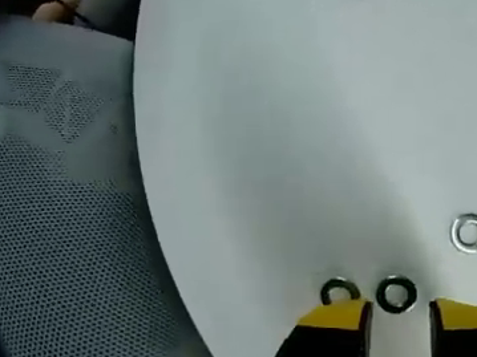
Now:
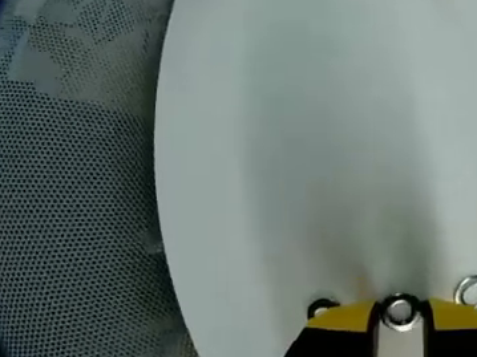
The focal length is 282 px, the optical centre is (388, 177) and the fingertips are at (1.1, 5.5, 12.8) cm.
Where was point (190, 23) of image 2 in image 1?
[153, 92]
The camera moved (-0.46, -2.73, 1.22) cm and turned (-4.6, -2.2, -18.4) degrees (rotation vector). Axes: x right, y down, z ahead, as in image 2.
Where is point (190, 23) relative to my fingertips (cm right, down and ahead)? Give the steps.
Same point in image 1: (153, 92)
Lens distortion: too large to triangulate
Depth ≈ 14.2 cm
Right of the camera ≈ -14.2 cm
Down from the camera ≈ -11.2 cm
From the fingertips = (right, down, depth) - fingertips = (-14.2, -11.2, 14.2) - (1.1, 5.5, 12.8) = (-15.3, -16.7, 1.4) cm
Would closing now pinch that exact spot? no
